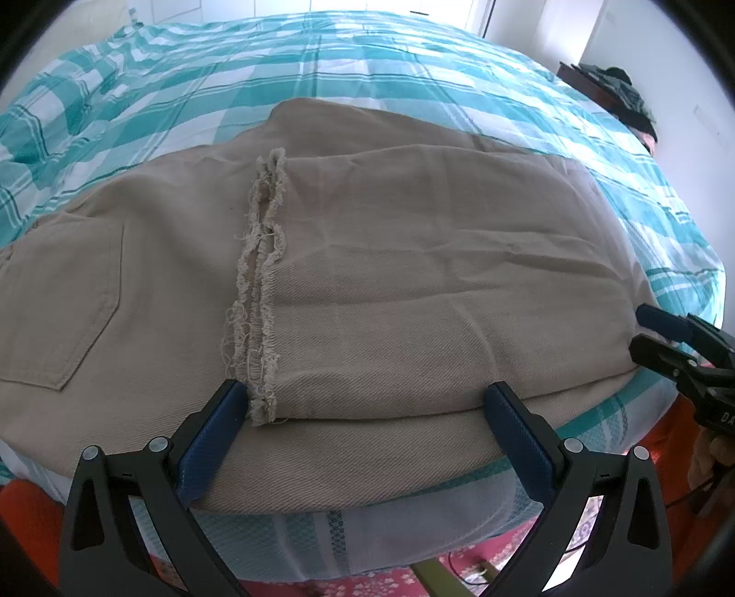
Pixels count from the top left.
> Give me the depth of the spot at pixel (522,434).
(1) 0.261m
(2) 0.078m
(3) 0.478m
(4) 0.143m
2
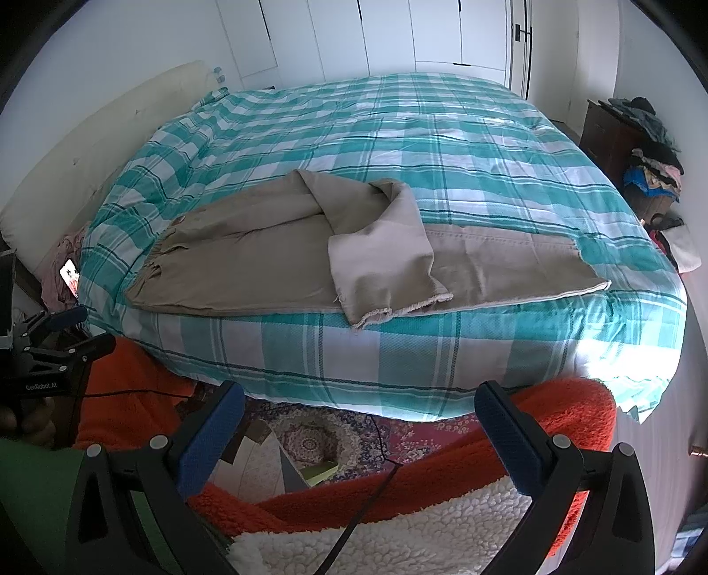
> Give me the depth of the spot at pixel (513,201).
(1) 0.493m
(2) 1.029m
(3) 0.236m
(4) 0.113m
1
